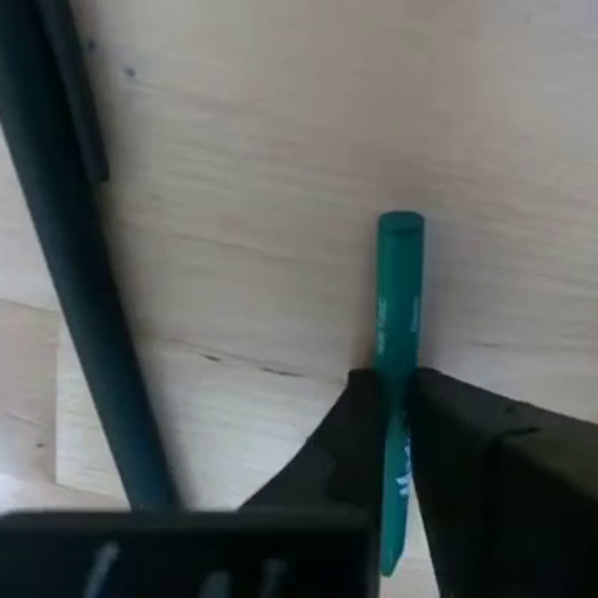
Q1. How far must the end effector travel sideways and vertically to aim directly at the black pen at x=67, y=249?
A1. 5.8 centimetres to the left and 3.1 centimetres up

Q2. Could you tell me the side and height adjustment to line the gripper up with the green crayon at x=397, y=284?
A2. 0.2 centimetres to the left and 2.5 centimetres up

